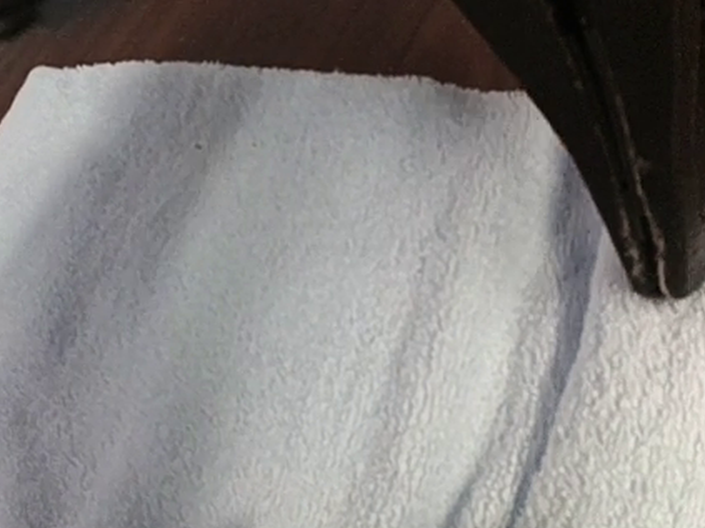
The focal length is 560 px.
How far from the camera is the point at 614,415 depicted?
0.095 meters

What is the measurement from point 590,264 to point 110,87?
16.2 cm

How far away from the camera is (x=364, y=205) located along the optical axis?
140 mm

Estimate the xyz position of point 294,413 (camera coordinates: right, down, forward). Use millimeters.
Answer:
(-13, 32, 118)

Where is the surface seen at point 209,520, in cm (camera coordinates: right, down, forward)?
(-3.1, 5.4, 10.7)

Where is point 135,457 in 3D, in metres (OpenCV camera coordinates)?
(-0.050, 0.044, 0.117)

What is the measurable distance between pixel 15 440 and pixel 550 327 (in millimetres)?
137

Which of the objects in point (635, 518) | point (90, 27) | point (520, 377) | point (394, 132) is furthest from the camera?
point (90, 27)

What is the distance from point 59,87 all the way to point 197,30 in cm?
6.3

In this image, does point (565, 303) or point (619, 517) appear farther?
point (565, 303)

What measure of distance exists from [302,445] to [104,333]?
0.200 ft

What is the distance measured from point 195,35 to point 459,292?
162 mm

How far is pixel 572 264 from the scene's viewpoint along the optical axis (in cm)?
12.1

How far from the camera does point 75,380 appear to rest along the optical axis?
0.426 ft

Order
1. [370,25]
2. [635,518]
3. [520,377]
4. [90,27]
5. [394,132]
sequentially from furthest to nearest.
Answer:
[90,27], [370,25], [394,132], [520,377], [635,518]

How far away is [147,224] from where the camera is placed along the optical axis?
14.9 centimetres

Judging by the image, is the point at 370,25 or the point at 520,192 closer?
the point at 520,192

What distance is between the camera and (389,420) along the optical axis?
11.4 centimetres

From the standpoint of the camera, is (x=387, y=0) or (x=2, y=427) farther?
(x=387, y=0)

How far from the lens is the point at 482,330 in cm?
11.9

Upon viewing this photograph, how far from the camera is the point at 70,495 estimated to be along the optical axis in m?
0.115

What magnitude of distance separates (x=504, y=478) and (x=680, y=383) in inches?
1.55

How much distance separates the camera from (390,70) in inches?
7.19
